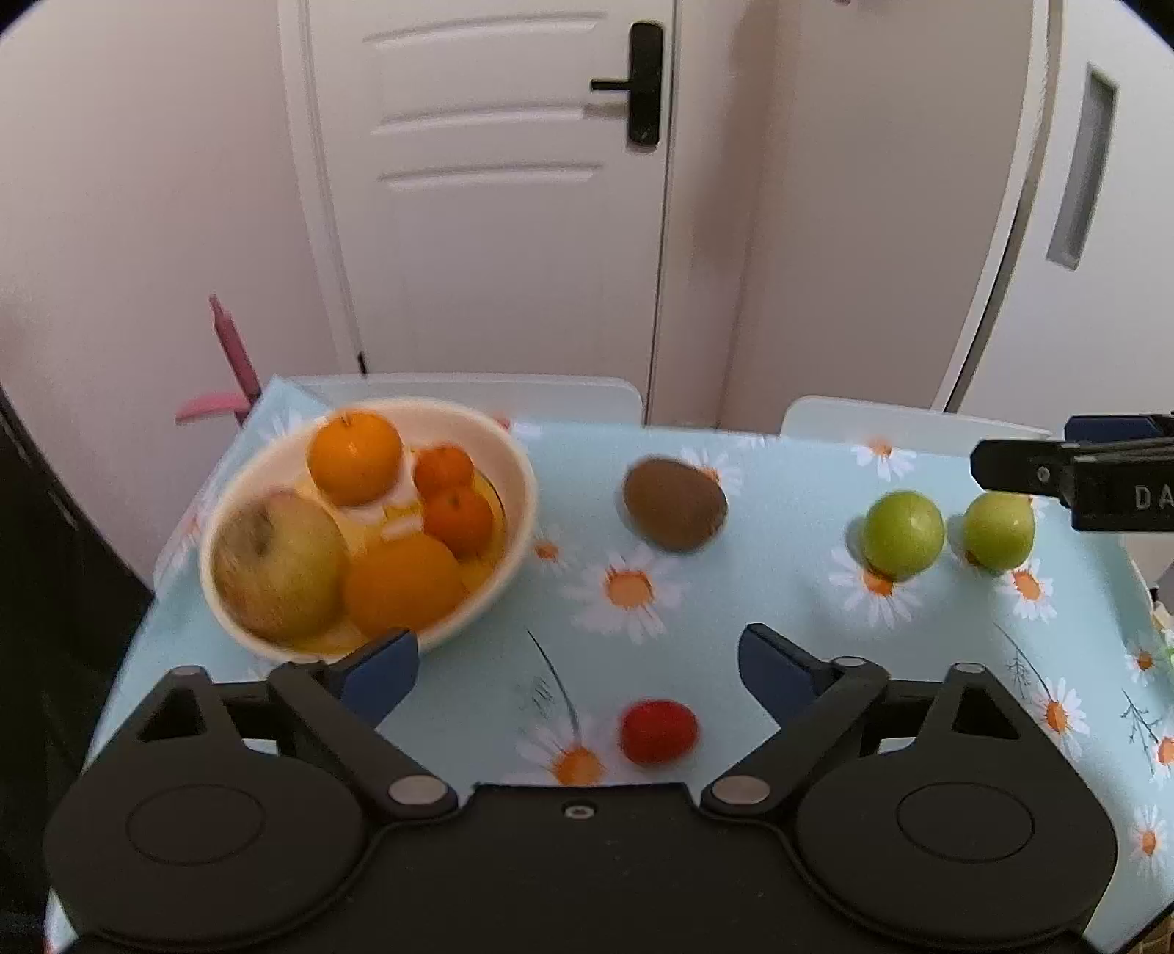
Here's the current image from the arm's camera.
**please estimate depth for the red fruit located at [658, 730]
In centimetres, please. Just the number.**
21.5

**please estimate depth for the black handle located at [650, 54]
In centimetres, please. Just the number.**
77.2

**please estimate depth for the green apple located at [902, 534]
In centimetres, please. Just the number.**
27.3

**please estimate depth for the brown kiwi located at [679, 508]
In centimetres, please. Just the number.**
29.7

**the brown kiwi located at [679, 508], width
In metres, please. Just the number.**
0.062

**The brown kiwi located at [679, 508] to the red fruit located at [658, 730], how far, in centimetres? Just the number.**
12.6

